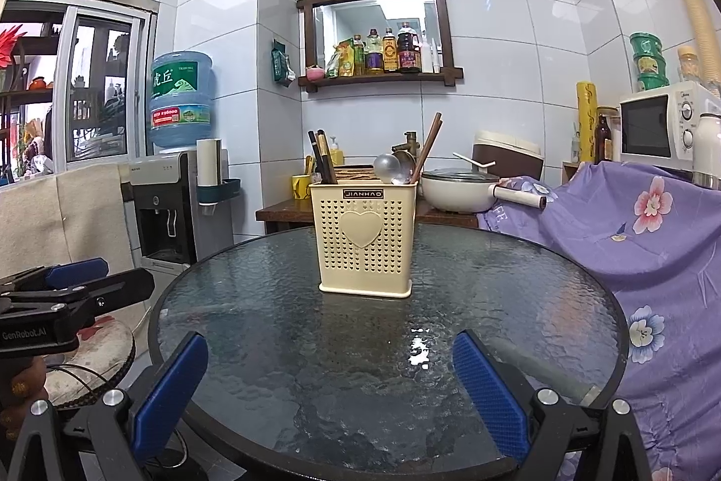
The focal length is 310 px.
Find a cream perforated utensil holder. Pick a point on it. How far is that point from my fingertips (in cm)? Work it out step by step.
Where the fingertips would meet: at (331, 329), depth ≈ 12.9 cm
Cream perforated utensil holder: at (363, 220), depth ≈ 40.3 cm
Forward = object depth − fingertip depth = 40.3 − 12.9 = 27.4 cm
Right of the fingertips ≈ 4.5 cm
Down from the fingertips ≈ -6.9 cm
Straight-line distance = √(forward² + right² + down²) = √(27.4² + 4.5² + (-6.9)²) = 28.6 cm
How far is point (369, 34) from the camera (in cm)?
122.0
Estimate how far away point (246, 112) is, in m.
1.12
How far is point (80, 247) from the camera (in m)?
0.87
